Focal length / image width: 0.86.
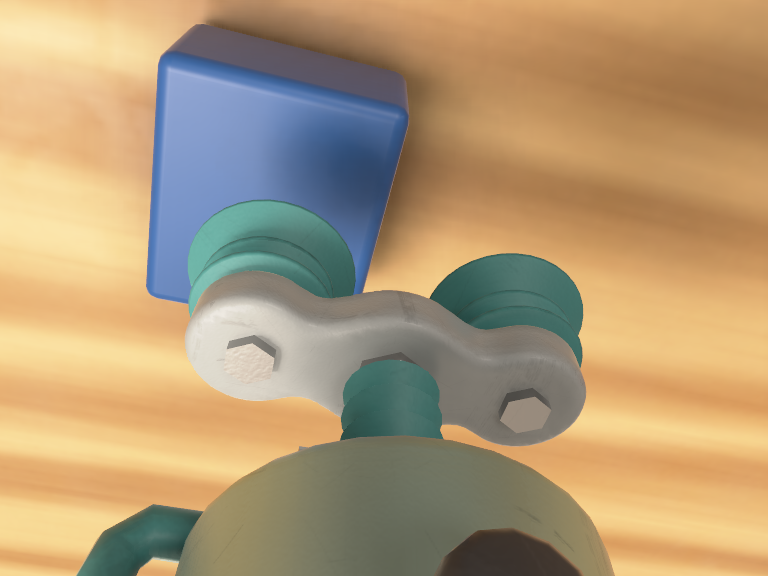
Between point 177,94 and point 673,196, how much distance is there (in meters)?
0.150

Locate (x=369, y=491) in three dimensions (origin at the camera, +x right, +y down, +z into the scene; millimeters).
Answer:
(-1, 19, 62)

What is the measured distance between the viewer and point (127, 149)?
0.653 feet

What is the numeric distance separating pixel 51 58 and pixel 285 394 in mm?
132

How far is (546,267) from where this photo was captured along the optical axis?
12.8 centimetres

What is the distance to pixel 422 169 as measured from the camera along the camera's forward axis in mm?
202

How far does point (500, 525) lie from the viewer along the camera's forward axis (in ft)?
0.200

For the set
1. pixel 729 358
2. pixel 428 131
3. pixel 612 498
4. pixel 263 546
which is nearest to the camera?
pixel 263 546

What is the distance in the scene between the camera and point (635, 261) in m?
0.221

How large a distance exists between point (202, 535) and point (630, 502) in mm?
263

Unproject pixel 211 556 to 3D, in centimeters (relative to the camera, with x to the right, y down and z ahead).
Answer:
(-1.7, 2.6, 6.4)

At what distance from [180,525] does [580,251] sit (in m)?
0.171

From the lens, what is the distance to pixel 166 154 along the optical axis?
16.1 cm

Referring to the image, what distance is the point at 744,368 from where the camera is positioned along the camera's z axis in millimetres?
246

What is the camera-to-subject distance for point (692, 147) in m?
0.198

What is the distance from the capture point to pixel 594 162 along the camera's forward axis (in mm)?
201

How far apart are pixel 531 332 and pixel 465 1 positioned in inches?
4.08

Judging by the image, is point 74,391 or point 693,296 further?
point 74,391

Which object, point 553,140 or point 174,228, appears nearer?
point 174,228

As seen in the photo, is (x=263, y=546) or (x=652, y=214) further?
(x=652, y=214)

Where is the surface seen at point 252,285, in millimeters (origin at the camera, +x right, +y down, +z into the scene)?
(-21, 0, 107)

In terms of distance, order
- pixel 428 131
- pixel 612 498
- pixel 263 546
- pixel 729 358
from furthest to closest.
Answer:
pixel 612 498
pixel 729 358
pixel 428 131
pixel 263 546

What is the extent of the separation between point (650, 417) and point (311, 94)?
18.8cm
